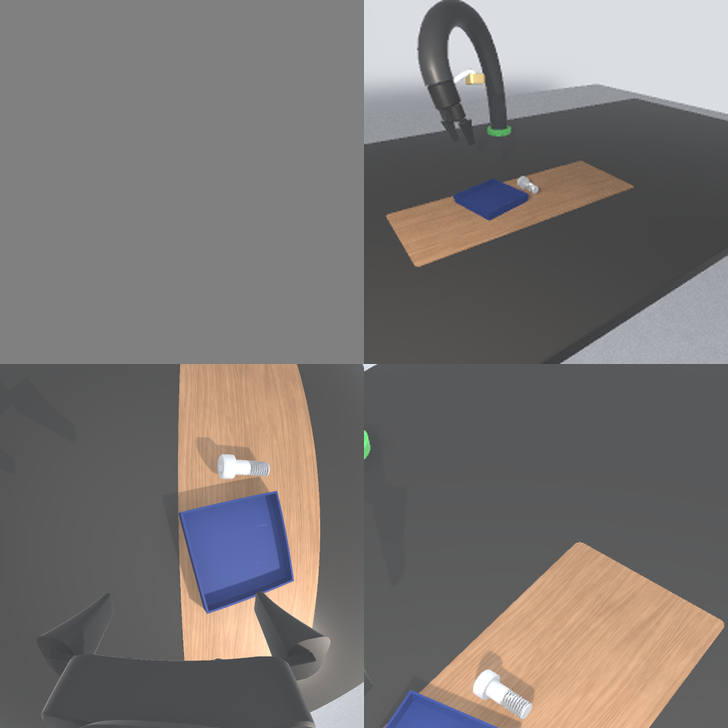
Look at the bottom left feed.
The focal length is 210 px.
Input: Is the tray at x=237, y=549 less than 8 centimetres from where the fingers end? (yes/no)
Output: no
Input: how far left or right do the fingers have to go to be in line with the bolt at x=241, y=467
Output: I'd say 6.4 centimetres to the right.
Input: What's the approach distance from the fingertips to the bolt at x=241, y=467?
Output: Around 14.3 centimetres to go.
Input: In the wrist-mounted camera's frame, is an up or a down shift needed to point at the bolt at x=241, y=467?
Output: Up, in its own frame.
